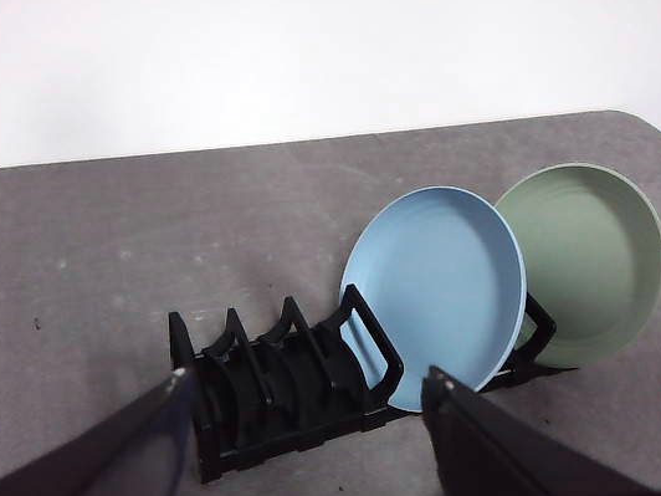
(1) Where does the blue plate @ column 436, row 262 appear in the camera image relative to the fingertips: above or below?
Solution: Above.
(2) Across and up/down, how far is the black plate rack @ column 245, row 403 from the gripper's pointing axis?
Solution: 2.2 in left, then 8.2 in down.
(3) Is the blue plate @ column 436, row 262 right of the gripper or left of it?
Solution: Right.
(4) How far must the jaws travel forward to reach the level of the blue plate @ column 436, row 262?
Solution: 15.0 in.
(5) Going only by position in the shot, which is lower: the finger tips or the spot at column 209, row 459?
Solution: The spot at column 209, row 459.
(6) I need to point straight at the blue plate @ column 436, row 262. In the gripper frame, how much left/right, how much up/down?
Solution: 4.7 in right, then 4.1 in down.
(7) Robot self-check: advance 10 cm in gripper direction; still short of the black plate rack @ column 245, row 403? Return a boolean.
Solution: True
